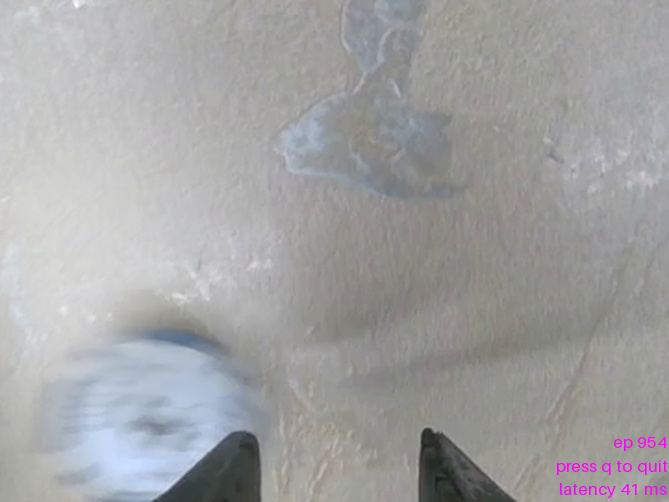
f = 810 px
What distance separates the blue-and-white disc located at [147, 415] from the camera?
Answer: Its depth is about 173 millimetres.
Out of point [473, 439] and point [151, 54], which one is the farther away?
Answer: Point [473, 439], I'd say.
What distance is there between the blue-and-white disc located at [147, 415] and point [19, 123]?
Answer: Somewhere around 65 millimetres.
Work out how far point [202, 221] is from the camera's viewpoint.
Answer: It's about 156 millimetres away.
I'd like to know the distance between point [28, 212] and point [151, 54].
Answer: Straight line: 42 millimetres.
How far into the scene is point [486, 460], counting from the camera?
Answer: About 174 millimetres from the camera.
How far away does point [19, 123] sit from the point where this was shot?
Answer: Its depth is about 152 millimetres.
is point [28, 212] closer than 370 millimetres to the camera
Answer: Yes.
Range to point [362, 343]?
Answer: Somewhere near 164 millimetres.
